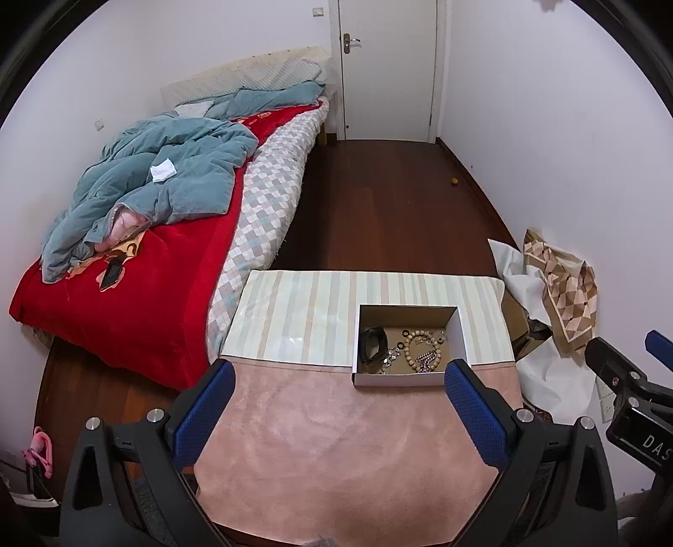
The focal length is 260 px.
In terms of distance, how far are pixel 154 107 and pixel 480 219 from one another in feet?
9.795

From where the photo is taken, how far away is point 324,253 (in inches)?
48.37

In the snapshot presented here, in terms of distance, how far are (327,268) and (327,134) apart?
1.618 meters

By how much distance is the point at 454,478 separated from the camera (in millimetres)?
294

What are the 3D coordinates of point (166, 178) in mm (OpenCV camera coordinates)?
(-557, -348, 649)

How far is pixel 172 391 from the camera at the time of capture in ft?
2.642

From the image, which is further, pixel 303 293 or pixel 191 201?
pixel 191 201

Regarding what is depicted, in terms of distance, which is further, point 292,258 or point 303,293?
point 292,258

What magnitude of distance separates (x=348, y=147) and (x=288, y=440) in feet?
7.353

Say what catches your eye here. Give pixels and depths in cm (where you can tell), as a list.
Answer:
- door [389,67]: 154.8 cm
- table [328,442]: 35.2 cm
- bead bracelet [423,347]
- bed [139,269]: 52.1 cm
- black band [372,343]
- blue quilt [160,185]: 63.5 cm

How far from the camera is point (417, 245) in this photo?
4.076 ft

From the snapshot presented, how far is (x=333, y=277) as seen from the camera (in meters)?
0.555

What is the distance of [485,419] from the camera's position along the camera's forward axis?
7.0 cm

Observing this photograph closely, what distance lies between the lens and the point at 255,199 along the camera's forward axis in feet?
2.329

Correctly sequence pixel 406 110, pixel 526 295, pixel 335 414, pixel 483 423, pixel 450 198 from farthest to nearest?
1. pixel 406 110
2. pixel 450 198
3. pixel 526 295
4. pixel 335 414
5. pixel 483 423

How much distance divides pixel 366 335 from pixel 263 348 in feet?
0.633

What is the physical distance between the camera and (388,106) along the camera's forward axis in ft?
6.074

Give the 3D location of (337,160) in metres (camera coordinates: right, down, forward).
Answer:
(-0.002, -0.975, 1.857)
